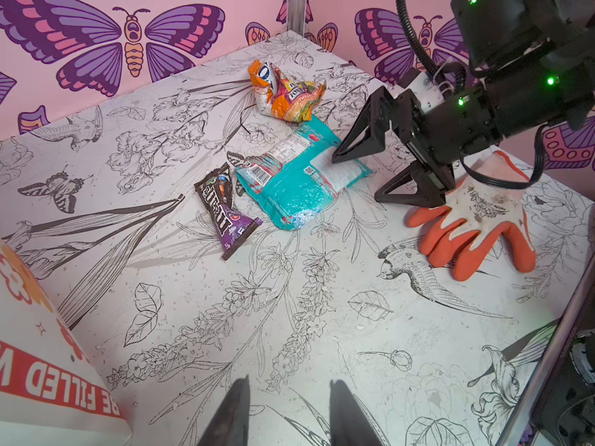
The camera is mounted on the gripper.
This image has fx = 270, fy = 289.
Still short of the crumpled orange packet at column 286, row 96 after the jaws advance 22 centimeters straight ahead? yes
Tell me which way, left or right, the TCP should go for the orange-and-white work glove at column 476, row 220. right
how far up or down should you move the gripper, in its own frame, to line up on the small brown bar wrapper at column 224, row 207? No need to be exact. 3 centimeters down
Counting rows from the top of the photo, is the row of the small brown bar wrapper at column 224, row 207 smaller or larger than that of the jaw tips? smaller
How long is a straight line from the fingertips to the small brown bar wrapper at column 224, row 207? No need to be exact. 27 centimeters
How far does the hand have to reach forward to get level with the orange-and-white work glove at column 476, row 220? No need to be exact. 27 centimeters
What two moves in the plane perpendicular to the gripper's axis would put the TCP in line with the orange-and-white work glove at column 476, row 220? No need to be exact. 24 centimeters to the right, 5 centimeters down
